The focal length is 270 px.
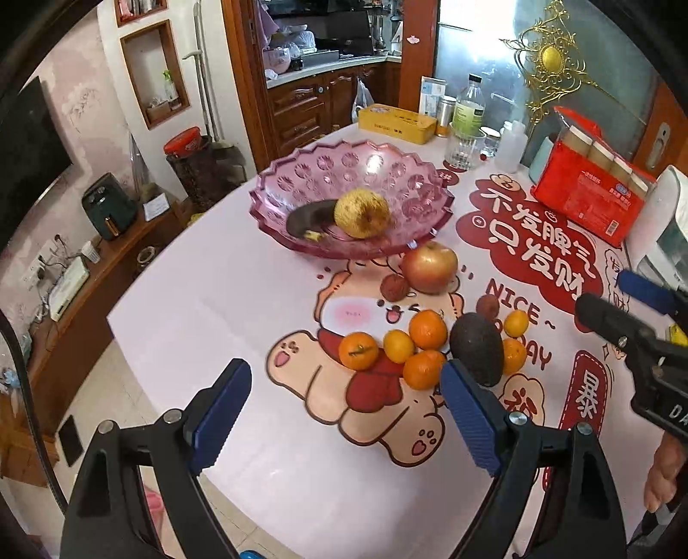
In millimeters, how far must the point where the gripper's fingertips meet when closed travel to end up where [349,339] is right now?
129

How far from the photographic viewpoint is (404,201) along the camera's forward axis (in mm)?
383

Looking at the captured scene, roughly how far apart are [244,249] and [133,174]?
1.36 metres

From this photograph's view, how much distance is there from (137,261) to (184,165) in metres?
0.51

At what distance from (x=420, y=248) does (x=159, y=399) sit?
0.36 metres

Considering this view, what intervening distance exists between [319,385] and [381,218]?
21.7 cm

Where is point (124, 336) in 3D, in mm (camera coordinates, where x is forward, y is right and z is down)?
(292, -324, 66)

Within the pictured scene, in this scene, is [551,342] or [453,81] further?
[453,81]

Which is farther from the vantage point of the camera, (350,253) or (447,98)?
(447,98)

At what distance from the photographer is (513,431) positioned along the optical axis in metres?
0.06

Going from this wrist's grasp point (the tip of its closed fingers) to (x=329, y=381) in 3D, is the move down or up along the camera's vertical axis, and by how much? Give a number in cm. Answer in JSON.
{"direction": "down", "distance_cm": 5.9}

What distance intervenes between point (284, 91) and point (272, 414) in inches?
57.21

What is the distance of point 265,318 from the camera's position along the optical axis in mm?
306

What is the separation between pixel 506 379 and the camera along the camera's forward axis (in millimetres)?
253

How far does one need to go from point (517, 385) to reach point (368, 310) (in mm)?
206

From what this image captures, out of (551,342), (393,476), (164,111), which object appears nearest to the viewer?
(393,476)

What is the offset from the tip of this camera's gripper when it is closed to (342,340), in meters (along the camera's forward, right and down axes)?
(0.135, 0.001, 0.014)

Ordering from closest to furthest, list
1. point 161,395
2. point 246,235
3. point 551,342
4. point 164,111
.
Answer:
point 161,395 → point 551,342 → point 246,235 → point 164,111

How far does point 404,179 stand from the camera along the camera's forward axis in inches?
15.33

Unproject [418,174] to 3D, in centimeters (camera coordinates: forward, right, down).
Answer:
(37.5, 11.9, -18.4)

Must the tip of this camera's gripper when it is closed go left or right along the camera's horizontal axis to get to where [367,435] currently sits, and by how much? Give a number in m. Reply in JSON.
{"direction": "right", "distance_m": 0.025}

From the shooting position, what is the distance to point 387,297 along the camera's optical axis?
1.002ft

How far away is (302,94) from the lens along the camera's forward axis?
46.58 inches

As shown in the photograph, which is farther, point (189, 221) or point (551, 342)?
point (189, 221)

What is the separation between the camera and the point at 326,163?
41.1 centimetres

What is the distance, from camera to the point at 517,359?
23.5 centimetres

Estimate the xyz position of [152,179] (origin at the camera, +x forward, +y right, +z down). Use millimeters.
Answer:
(1127, -1086, -644)
